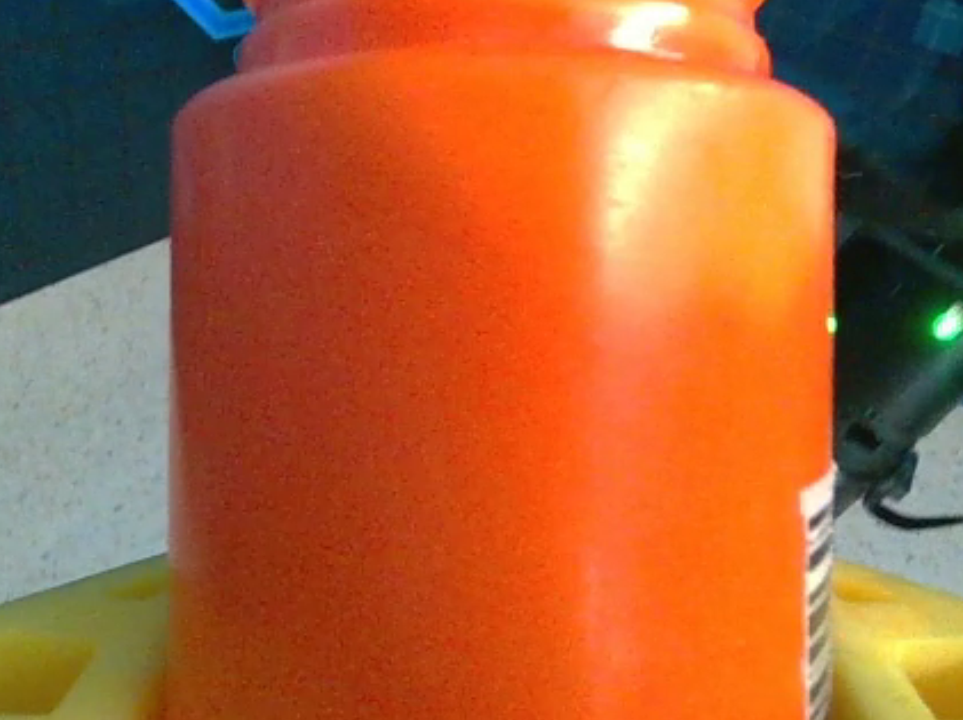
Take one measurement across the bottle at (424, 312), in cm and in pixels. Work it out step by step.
True size ≈ 4.5 cm
Opposite edges: (172, 310), (831, 317)
Size in pixels = sqrt((831 - 172)^2 + (317 - 310)^2) = 659 px
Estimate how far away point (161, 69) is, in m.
0.575
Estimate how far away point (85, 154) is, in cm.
55.7
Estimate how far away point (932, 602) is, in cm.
7.1
